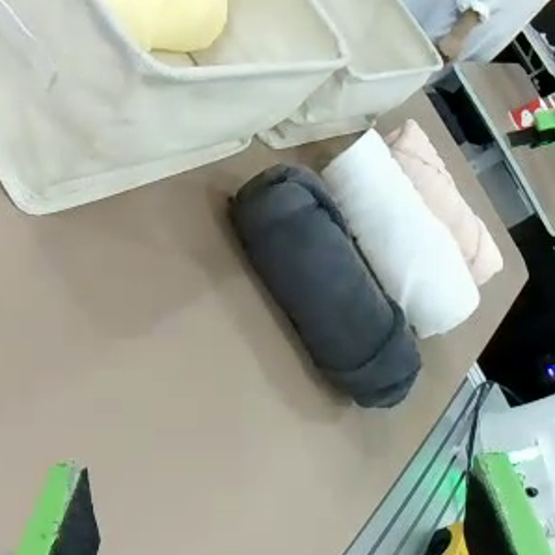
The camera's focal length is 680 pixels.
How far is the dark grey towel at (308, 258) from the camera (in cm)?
53.4
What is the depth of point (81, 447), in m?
0.362
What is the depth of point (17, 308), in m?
0.370
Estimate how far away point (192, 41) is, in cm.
57.0
